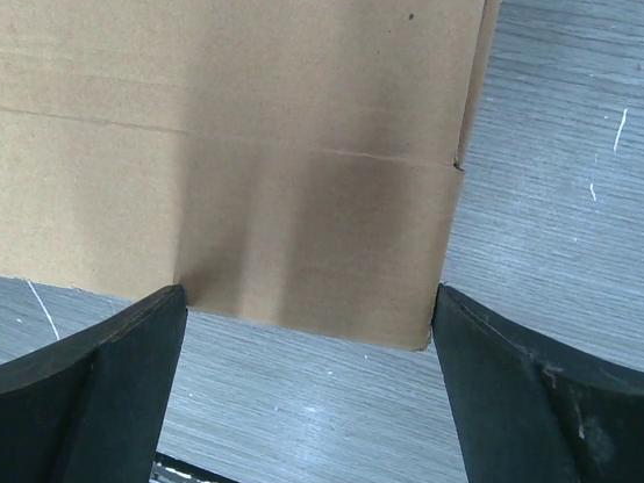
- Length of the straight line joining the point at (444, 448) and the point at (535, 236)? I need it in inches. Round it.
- 5 in
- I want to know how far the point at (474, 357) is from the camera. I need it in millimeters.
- 110 mm
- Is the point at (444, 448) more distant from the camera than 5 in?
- Yes
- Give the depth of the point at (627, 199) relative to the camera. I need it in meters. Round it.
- 0.20 m
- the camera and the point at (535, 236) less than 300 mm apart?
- Yes
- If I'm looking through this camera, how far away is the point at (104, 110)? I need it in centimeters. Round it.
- 14 cm
